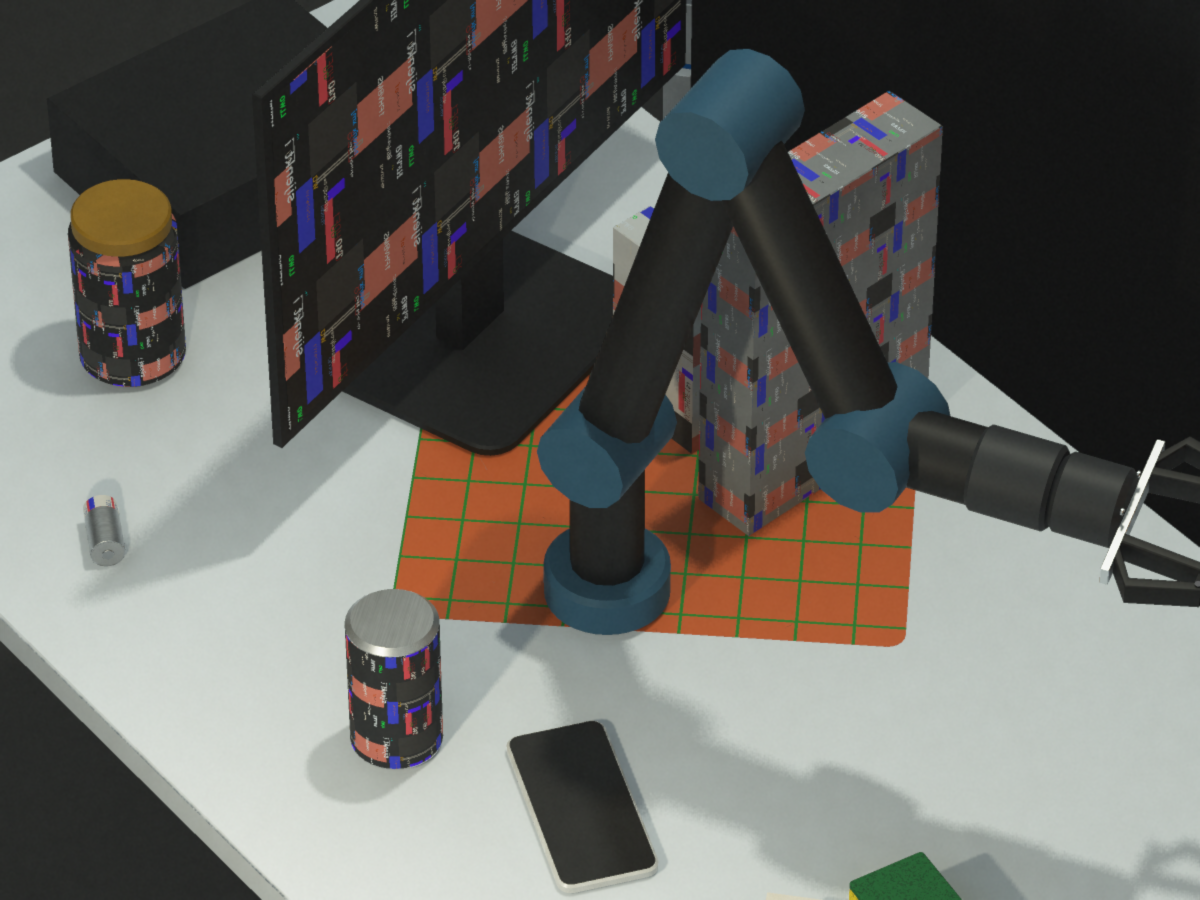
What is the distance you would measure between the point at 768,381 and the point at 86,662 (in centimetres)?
53.2

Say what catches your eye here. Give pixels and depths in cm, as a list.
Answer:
- can (394, 678): 362.5 cm
- battery (104, 530): 383.4 cm

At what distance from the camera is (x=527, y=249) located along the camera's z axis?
160.83 inches

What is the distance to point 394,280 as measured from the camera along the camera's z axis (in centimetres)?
383.7

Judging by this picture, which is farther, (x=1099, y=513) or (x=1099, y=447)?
(x=1099, y=447)

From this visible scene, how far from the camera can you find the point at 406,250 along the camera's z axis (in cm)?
383.5

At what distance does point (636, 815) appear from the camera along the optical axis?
143.71 inches

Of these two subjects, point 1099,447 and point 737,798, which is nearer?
point 737,798

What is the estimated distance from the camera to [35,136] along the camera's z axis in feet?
18.256

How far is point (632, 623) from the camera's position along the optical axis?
378.2 cm

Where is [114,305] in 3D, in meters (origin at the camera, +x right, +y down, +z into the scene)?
(-0.364, -0.108, 3.921)

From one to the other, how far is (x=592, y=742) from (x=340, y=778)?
18.0 cm

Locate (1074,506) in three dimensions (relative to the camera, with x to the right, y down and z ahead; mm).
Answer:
(312, 37, 3439)

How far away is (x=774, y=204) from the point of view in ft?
11.287

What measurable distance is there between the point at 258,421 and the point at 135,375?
101 mm

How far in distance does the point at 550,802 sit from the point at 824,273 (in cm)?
45.5

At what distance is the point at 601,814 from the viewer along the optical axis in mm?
3651

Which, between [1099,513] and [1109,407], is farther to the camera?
[1109,407]
